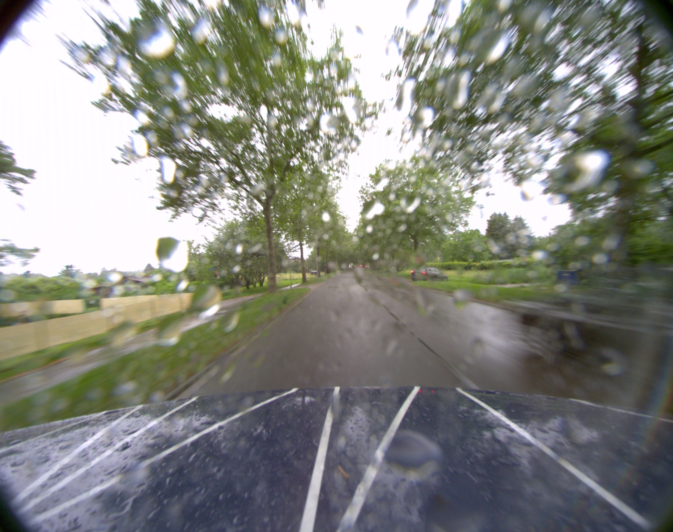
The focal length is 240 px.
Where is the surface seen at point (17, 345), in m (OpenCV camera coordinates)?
(-10.69, 2.55, 7.88)

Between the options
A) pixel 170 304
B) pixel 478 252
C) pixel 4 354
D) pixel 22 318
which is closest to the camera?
pixel 4 354

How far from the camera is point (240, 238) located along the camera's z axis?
3185cm

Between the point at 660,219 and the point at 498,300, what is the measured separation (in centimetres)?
2028

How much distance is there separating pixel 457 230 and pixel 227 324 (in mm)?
30129

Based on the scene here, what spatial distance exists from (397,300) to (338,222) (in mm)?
25901

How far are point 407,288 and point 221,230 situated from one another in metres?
23.8

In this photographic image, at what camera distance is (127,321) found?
38.8ft

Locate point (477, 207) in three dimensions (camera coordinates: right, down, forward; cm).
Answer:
(1711, -746, 2886)

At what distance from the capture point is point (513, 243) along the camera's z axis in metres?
63.5

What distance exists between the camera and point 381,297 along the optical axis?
12.8 m

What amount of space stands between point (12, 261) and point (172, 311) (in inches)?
570

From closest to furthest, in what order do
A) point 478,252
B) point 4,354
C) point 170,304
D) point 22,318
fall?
point 4,354 → point 170,304 → point 22,318 → point 478,252

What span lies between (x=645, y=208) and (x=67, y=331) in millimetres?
38090

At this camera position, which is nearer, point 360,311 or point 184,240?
point 360,311

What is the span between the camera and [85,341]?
10.0 m

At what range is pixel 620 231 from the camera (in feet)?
26.4

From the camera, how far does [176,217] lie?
13135 mm

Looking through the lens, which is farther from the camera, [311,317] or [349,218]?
[349,218]

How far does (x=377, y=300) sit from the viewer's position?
11.3 m

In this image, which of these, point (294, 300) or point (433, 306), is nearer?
point (433, 306)

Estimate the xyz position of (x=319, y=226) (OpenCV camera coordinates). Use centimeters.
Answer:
(-287, -661, 3679)

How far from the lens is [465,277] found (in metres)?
36.2
